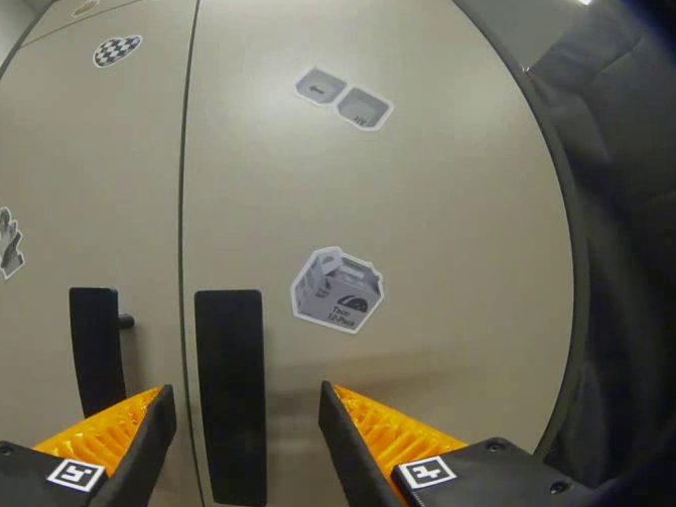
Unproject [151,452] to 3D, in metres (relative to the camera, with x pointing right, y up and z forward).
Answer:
(-0.065, -0.090, 0.089)

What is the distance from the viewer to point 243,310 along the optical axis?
135 millimetres

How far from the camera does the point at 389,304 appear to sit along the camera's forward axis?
0.566 ft

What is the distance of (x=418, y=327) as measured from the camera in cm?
17.3

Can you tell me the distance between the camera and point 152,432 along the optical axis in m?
0.10

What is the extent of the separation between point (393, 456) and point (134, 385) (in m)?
0.15

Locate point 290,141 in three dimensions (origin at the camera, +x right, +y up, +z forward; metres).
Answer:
(-0.025, 0.074, 0.179)

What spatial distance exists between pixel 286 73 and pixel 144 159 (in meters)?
0.12

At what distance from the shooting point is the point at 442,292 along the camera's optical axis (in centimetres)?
17.6

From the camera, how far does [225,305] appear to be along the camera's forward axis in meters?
0.13

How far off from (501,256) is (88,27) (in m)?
0.43

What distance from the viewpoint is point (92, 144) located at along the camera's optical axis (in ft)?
0.54

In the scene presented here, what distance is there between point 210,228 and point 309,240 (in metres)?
0.06

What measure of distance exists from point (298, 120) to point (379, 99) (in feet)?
0.18

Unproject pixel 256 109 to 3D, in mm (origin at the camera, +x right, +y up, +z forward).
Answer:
(-46, 102, 180)

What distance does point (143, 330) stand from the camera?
0.514 feet

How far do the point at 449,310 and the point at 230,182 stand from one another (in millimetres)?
149

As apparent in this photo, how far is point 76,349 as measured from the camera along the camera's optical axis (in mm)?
113
